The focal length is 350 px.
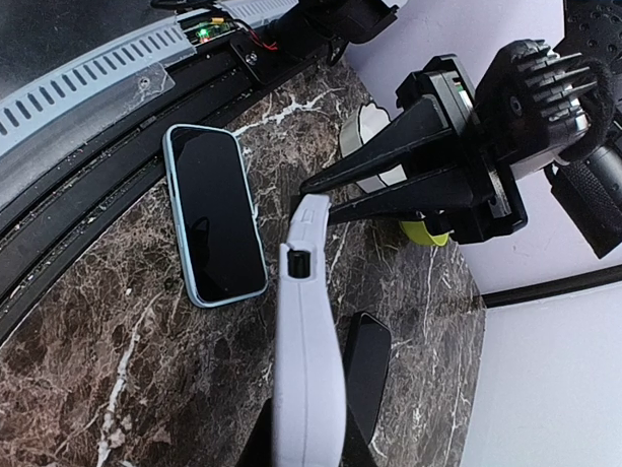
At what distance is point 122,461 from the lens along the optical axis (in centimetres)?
17.6

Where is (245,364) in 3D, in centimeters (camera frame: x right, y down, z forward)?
(-5.5, 10.9, 27.2)

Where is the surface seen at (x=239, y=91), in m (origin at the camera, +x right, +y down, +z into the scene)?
(-0.074, -0.149, 0.341)

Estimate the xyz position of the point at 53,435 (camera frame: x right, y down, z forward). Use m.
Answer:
(-0.160, 0.126, 0.149)

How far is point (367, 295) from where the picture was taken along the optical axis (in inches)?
16.64

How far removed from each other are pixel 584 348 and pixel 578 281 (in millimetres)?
181

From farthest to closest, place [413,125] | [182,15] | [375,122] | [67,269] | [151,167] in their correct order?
[375,122] > [182,15] > [151,167] > [67,269] > [413,125]

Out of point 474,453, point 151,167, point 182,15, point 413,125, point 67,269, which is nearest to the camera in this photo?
point 413,125

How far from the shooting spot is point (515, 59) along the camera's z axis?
0.273 feet

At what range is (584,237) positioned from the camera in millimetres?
170

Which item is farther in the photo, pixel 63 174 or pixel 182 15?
pixel 182 15

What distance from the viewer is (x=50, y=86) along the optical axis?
193 mm

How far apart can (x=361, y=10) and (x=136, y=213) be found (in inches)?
11.86

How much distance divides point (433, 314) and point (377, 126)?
0.319m

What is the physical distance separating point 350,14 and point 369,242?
0.919 ft

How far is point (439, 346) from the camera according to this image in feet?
1.797

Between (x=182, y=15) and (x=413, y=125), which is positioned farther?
(x=182, y=15)

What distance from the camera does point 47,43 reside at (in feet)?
0.626

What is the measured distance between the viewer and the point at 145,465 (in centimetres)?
18.7

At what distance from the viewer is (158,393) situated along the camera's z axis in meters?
0.213

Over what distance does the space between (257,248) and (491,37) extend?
1.731 feet

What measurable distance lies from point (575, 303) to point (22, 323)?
96.5 cm
